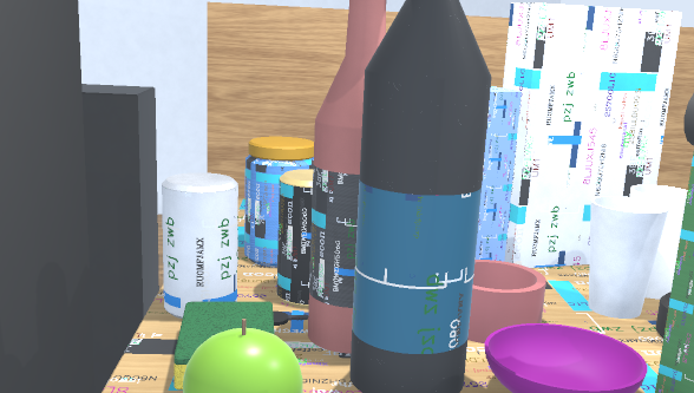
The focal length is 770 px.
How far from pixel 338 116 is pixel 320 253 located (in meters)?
0.11

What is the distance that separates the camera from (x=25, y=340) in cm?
90.8

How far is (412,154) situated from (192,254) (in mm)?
249

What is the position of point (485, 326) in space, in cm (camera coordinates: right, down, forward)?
(11.9, 11.2, 65.9)

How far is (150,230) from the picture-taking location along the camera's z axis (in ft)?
6.56

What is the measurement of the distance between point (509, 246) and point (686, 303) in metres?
0.34

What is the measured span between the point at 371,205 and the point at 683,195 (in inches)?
17.29

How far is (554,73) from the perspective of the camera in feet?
2.71

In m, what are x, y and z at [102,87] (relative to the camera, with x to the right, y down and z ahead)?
(-0.603, -0.267, 1.926)

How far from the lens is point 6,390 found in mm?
854

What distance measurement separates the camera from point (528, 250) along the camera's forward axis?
86.8cm

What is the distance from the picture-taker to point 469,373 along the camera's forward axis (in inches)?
23.78

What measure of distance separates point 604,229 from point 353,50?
0.30m

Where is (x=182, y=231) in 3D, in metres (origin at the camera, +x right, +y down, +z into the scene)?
(-0.141, 0.030, 0.665)

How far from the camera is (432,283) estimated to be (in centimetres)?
53.0

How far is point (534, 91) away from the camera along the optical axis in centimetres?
82.4

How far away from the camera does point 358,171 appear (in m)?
0.60
